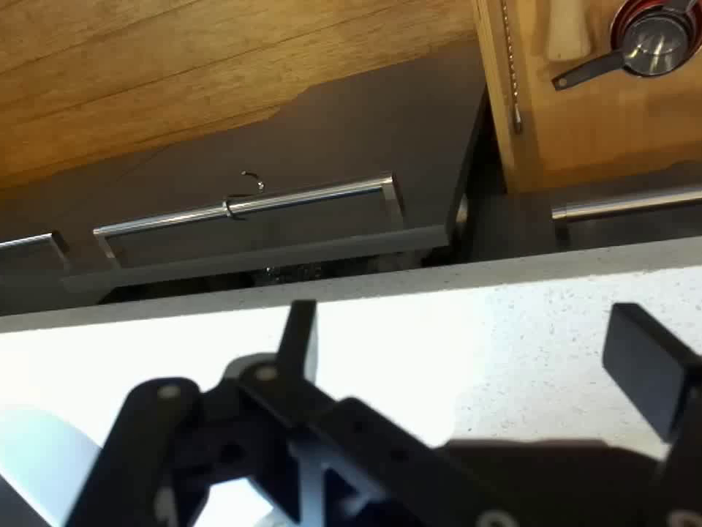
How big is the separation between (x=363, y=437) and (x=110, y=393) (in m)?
0.577

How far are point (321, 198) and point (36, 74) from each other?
5.069 ft

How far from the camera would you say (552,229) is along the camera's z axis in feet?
1.597

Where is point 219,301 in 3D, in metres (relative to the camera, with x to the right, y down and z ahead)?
(-0.119, 0.034, 0.490)

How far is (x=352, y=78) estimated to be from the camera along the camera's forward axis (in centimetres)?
116.3

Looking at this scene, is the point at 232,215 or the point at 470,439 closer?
the point at 470,439

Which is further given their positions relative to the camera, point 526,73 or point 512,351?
point 526,73

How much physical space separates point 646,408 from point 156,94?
161.7cm

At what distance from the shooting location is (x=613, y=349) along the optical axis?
0.508 ft

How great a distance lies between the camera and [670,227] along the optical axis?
0.391 metres

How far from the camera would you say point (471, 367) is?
1.396 feet

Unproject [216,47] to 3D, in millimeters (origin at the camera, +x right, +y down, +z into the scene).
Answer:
(-352, -564, 1413)

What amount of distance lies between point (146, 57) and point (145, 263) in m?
1.157

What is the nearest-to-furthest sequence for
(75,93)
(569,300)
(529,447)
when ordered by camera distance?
(529,447), (569,300), (75,93)

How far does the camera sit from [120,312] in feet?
1.774

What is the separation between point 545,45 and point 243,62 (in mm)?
1027

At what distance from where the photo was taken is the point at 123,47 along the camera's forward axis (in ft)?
4.885

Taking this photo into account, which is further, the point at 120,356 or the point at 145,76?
the point at 145,76

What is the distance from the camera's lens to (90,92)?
1.597 m

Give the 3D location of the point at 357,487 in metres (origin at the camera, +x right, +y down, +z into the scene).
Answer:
(0.001, 0.035, 0.083)

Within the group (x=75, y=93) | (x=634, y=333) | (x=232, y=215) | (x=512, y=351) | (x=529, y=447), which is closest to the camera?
(x=529, y=447)

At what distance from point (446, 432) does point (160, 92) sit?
1378mm

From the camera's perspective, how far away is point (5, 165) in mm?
1850
